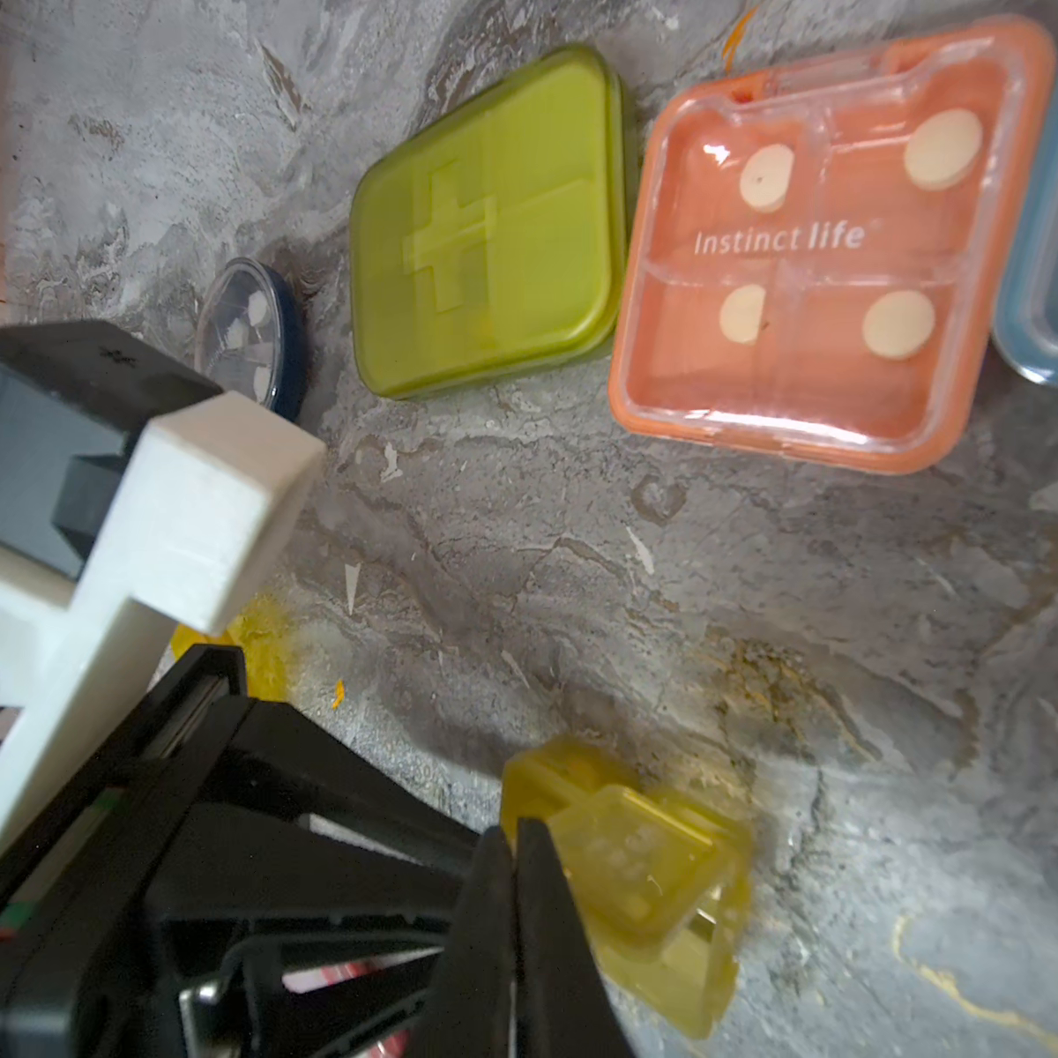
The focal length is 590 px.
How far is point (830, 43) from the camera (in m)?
0.125
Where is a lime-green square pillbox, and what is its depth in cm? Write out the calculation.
Pixel: (492, 211)
Endpoints: (463, 104), (522, 370)
Size in pixels = sqrt((522 - 463)^2 + (370 - 104)^2) = 272 px
Actual size: about 7.0 cm
Depth = focal length * actual size / size in pixels = 590 * 7.0 / 272 = 15.2 cm
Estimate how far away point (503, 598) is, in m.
0.186
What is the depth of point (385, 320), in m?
0.185
